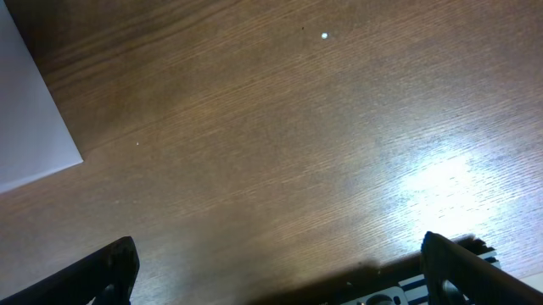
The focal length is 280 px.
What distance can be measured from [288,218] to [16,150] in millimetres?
255

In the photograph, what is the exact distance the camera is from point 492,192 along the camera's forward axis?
285mm

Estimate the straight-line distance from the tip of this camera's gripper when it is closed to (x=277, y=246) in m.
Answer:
0.222

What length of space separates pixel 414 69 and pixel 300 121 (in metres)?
0.121

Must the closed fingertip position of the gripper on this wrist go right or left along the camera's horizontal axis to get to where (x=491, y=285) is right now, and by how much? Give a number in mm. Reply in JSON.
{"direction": "right", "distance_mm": 51}

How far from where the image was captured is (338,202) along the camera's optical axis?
29.4 centimetres

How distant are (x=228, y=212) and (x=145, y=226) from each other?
0.097 metres

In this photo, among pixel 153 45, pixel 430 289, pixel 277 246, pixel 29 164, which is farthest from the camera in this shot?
pixel 277 246

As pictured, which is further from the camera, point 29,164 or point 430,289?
point 29,164

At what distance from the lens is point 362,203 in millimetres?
293

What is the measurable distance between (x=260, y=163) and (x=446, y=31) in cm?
22.0

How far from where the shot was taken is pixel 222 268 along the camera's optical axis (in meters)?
0.314

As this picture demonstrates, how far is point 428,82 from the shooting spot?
268mm

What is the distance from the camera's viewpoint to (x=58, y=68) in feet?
0.924

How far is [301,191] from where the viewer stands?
11.54 inches

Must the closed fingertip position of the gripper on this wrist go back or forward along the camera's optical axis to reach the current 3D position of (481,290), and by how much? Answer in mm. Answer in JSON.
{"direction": "back", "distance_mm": 31}

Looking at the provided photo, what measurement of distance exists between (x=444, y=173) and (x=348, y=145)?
10.4 centimetres

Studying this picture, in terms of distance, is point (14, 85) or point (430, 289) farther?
point (14, 85)

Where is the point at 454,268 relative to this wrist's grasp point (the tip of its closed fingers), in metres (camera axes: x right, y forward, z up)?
(0.047, -0.025, 0.005)

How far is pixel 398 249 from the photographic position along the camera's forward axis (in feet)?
0.984

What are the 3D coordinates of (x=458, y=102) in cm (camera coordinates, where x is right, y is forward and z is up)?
(18.7, 27.0, 4.9)

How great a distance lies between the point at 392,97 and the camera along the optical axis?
272 millimetres

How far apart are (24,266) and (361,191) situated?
0.402 meters

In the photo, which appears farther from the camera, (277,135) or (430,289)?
(277,135)

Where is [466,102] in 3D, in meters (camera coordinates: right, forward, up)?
(0.195, 0.270, 0.048)

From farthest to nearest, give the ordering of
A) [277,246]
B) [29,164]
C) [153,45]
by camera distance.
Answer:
[277,246]
[153,45]
[29,164]

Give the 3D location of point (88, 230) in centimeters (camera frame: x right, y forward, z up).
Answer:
(-20.7, 31.3, -9.1)
